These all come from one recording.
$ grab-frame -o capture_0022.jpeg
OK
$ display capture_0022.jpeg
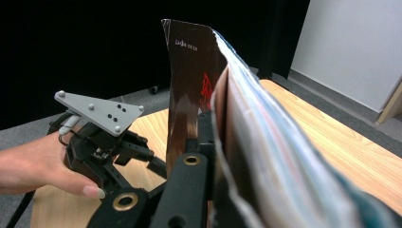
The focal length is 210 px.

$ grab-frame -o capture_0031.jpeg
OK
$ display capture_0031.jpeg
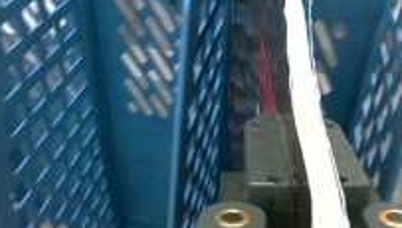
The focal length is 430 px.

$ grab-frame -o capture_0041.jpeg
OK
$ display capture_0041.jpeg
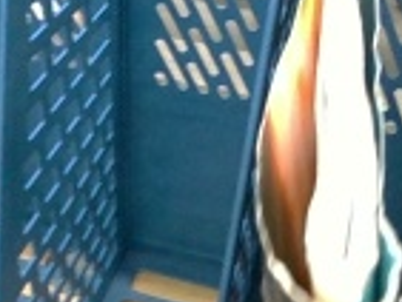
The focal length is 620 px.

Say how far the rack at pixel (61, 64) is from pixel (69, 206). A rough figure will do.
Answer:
Estimated: 74 mm.
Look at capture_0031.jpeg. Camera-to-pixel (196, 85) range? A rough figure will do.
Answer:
Roughly 182 mm from the viewpoint.
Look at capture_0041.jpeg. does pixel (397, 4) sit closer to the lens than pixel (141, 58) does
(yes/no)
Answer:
Yes
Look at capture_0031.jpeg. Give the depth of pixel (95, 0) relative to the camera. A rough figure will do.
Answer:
Pixel (95, 0) sits about 253 mm away.
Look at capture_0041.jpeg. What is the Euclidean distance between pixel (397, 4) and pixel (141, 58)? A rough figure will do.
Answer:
It comes to 123 mm.
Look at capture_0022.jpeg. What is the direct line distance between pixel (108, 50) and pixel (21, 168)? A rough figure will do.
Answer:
About 1199 mm, straight-line.
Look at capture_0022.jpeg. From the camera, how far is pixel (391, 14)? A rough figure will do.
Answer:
Its depth is about 1079 mm.
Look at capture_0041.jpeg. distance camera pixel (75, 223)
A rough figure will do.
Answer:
Roughly 294 mm from the viewpoint.
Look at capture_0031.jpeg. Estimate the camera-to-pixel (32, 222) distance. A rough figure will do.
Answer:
Its depth is about 234 mm.
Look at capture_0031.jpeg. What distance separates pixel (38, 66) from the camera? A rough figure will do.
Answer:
Maybe 219 mm.
